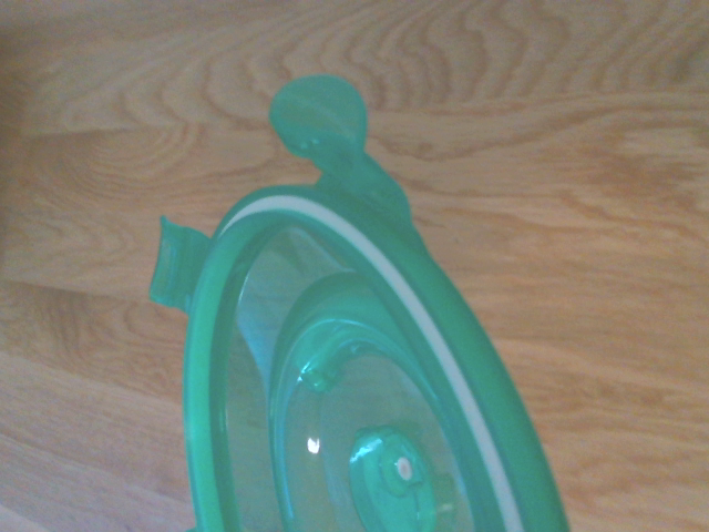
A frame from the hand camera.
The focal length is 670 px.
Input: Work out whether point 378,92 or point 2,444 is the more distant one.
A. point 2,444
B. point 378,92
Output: A. point 2,444
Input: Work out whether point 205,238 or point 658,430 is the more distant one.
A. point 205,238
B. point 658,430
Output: A. point 205,238
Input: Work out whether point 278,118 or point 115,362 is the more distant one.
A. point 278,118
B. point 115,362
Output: B. point 115,362
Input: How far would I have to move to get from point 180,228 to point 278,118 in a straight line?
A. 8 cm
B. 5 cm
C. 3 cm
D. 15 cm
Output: A. 8 cm
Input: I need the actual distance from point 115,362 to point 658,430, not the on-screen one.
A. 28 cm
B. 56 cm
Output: A. 28 cm
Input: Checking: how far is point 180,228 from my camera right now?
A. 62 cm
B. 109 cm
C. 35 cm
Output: C. 35 cm
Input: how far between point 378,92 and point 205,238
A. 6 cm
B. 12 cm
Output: B. 12 cm
